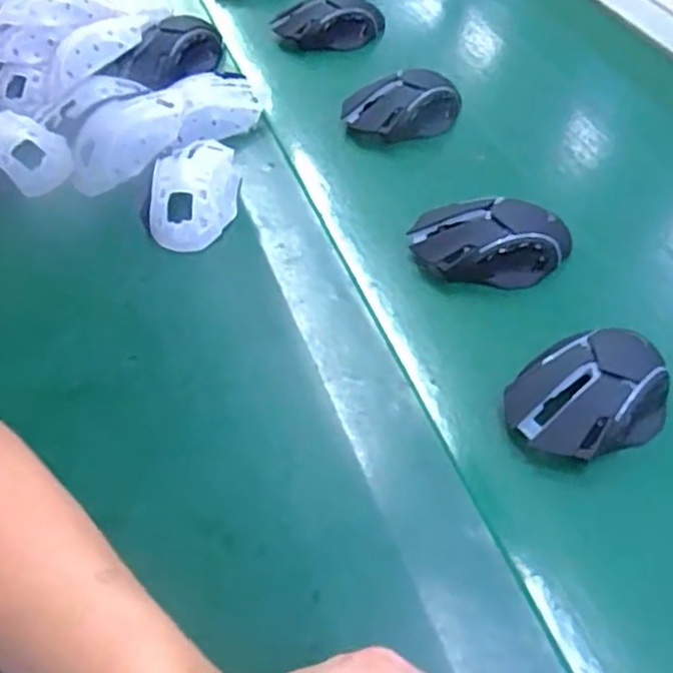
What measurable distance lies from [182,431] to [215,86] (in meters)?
0.324

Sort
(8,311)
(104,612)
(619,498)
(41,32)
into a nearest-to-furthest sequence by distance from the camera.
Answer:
(104,612)
(8,311)
(619,498)
(41,32)

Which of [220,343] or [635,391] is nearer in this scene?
[635,391]

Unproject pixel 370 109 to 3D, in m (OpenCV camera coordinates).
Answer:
(0.029, -0.194, 0.597)

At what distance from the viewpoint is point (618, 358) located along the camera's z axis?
41.0 cm

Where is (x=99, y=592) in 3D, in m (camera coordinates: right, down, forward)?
(-0.101, 0.109, 0.296)

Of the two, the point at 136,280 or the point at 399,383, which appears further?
the point at 136,280

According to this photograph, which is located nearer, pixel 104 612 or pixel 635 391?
pixel 104 612

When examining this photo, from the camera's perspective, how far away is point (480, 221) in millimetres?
495

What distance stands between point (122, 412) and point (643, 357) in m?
0.317

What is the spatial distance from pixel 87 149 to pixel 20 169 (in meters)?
0.054

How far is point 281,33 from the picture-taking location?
27.56 inches

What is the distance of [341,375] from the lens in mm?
446

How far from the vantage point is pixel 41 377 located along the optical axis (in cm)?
46.1

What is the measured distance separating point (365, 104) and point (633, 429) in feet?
1.159

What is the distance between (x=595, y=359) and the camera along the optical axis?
412 millimetres

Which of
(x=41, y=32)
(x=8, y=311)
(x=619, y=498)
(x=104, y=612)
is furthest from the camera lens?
(x=41, y=32)

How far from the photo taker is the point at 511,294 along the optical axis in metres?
0.499

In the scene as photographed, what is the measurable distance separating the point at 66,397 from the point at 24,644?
17.9 centimetres

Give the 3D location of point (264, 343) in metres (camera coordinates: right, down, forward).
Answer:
(-0.047, 0.004, 0.461)

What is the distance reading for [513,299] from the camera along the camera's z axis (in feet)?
1.632

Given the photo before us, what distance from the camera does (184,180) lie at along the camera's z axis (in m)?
0.522

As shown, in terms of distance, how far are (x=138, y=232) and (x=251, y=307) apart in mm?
122
